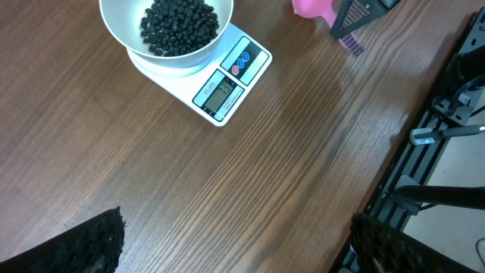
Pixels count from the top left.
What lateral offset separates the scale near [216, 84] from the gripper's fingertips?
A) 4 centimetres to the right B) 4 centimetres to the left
B
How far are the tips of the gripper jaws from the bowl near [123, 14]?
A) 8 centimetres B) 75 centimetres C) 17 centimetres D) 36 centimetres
D
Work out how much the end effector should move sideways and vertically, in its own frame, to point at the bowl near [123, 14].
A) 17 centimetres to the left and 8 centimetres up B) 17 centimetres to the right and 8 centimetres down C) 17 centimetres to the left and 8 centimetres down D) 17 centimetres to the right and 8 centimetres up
A
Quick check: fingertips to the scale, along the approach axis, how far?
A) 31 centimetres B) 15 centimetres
A
